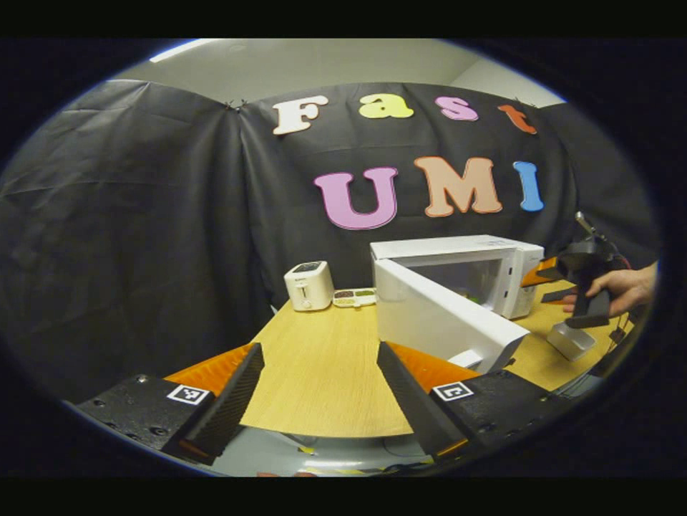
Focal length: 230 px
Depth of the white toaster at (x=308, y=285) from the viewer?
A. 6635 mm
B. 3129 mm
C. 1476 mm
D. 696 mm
D
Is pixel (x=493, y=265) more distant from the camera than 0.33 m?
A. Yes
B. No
A
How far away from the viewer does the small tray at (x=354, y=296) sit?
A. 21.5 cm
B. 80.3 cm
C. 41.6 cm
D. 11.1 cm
B
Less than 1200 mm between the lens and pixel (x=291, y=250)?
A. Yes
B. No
A
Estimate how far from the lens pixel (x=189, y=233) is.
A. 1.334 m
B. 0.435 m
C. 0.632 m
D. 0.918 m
C
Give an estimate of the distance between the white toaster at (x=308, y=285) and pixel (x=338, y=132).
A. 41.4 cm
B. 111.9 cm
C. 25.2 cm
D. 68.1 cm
D
